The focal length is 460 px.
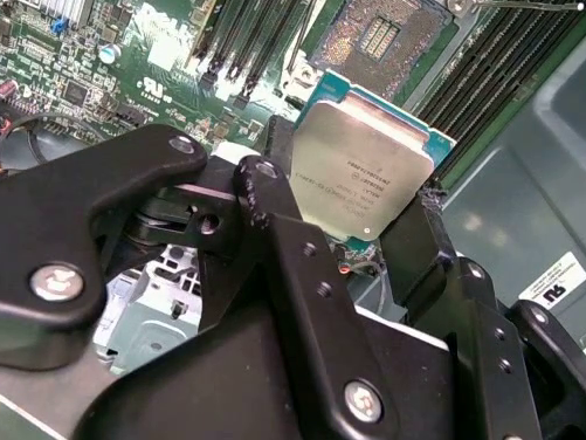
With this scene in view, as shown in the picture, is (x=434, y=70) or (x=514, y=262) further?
(x=434, y=70)

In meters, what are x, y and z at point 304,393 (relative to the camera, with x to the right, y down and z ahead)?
(0.002, 0.024, 0.064)

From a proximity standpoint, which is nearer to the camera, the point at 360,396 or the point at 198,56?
the point at 360,396

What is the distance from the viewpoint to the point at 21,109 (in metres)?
0.272

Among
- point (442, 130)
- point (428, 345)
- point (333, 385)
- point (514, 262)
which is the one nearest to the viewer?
point (333, 385)

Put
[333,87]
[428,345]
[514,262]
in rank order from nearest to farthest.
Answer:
[428,345] → [333,87] → [514,262]

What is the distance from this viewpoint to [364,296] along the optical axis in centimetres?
33.2

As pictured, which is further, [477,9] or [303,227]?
[477,9]

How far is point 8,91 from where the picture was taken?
0.264 meters

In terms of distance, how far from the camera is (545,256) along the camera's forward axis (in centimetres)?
19.4

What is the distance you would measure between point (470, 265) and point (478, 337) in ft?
0.118

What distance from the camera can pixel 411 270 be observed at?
0.442 feet

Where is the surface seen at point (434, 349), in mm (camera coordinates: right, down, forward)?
(28, 26, 91)

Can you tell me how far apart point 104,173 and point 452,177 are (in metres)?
0.237

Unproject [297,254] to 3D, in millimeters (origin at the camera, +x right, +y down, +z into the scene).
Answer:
(1, 6, 84)

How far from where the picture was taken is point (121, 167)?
0.088 metres

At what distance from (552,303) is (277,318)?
0.490ft

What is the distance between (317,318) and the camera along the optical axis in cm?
7.1

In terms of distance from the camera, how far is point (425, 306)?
12.1 centimetres

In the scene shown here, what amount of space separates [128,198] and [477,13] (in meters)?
0.209

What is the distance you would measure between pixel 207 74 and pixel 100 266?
0.190 meters

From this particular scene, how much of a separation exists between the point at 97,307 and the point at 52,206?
0.78 inches

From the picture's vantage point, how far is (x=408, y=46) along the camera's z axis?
0.235m
